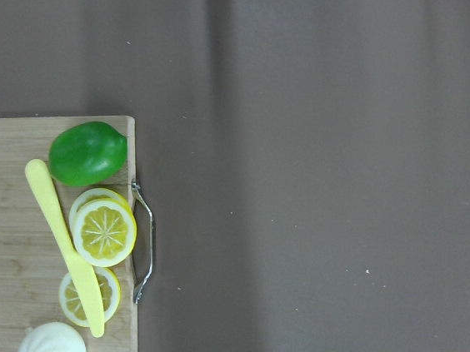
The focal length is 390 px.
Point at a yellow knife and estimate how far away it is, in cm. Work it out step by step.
Pixel: (38, 177)
Opposite edges: (33, 160), (104, 328)
Size in the image = sqrt((104 - 33)^2 + (328 - 160)^2) = 182 px
Real size: about 16.8 cm
Distance = focal length * real size / size in the image = 390 * 16.8 / 182 = 36.0 cm
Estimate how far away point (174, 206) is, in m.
0.370
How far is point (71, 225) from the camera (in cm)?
35.2
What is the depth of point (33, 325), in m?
0.364
